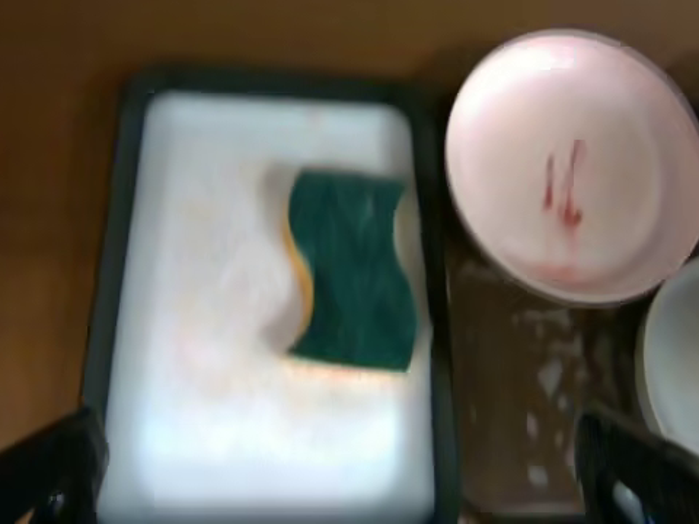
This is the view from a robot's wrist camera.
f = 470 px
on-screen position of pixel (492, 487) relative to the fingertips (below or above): below
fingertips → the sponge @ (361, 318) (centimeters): 17
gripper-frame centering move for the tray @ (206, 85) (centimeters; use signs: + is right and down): [-9, -4]
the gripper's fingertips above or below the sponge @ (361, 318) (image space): below
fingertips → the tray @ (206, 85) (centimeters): 28
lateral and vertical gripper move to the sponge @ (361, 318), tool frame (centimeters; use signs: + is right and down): [1, 7]
